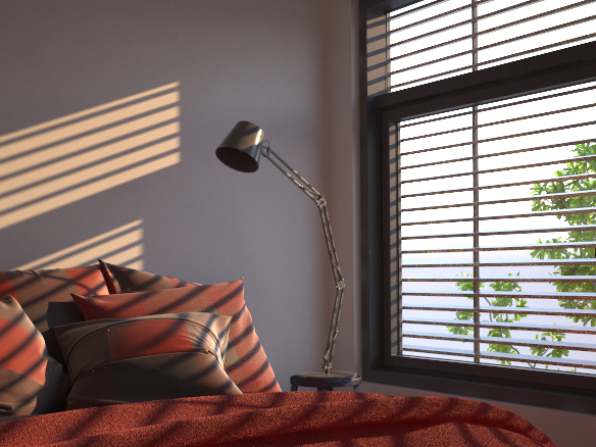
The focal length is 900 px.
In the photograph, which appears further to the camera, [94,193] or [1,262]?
[94,193]

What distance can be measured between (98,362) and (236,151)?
1265 mm

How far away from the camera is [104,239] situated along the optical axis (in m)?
4.01

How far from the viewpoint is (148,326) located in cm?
316

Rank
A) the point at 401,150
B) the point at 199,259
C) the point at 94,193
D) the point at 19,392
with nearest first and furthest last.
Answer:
the point at 19,392 → the point at 94,193 → the point at 199,259 → the point at 401,150

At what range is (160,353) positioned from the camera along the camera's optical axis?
3008mm

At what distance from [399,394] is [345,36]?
1.83m

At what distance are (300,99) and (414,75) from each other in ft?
1.95

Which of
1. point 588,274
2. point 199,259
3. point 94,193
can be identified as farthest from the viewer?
point 199,259

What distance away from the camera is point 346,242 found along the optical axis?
15.2 ft

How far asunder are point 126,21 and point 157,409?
2.32m

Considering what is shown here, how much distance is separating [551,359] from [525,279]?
37 centimetres

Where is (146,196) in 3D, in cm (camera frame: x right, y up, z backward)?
(-69, 12, -414)

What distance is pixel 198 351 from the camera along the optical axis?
3.05 meters

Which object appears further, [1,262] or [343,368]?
[343,368]

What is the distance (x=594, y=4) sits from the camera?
3.66 m

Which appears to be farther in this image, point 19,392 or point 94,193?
point 94,193

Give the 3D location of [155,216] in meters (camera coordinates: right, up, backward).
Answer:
(-0.65, 0.03, -4.16)

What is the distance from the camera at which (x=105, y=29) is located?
13.4 feet

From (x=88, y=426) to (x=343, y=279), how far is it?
224 centimetres

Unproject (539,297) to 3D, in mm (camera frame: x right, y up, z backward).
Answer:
(1025, -315, -3824)

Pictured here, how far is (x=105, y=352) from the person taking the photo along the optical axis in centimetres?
303

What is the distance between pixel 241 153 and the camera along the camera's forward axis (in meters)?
3.91
